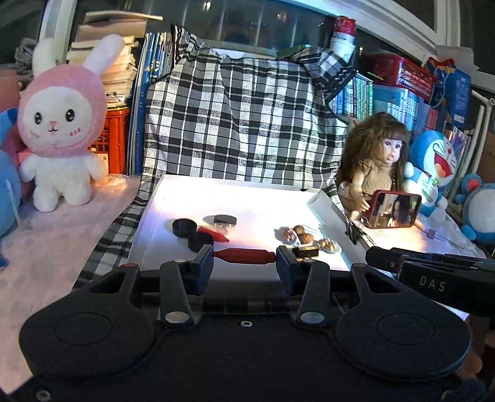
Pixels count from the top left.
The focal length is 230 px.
[request] Any idea how wide the black round cup near <182, 228> is? In centimetres, please. Digits only.
[reply] 3.3
[request] Work out how far the long-haired doll near <375, 155> is from the camera's viewpoint. In centimetres, please. Digits only.
[reply] 43.4
[request] What's the distance between the pink bunny plush near <62, 108> and the black round cup near <182, 228>? In centimetres, please. Digits only.
[reply] 25.1
